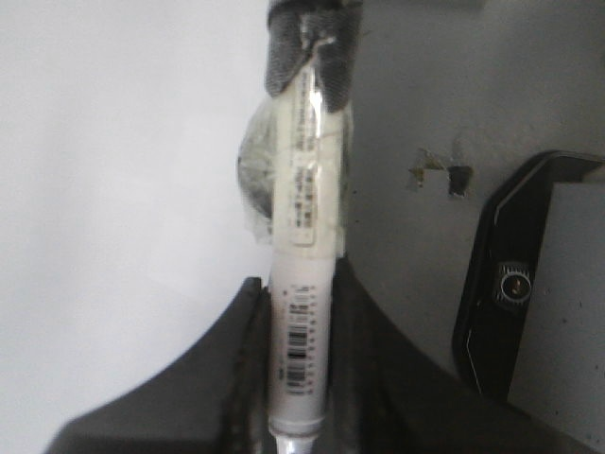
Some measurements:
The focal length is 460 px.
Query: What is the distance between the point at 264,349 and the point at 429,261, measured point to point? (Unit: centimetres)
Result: Estimated: 96.9 centimetres.
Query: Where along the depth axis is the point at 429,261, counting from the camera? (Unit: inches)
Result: Estimated at 40.3 inches.
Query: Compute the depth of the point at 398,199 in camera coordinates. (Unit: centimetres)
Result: It's about 104.9 centimetres away.
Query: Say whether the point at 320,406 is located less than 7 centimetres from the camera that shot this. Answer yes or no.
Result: No.
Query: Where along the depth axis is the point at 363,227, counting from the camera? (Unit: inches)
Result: Its depth is about 41.8 inches.
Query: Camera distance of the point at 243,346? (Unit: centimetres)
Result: It's 8.5 centimetres away.
